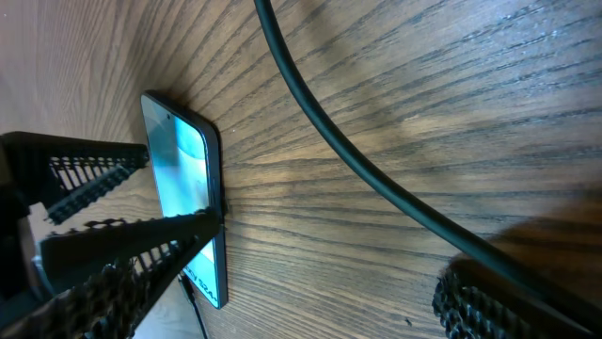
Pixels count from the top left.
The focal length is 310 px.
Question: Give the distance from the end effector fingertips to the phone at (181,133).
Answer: 11.5 cm.

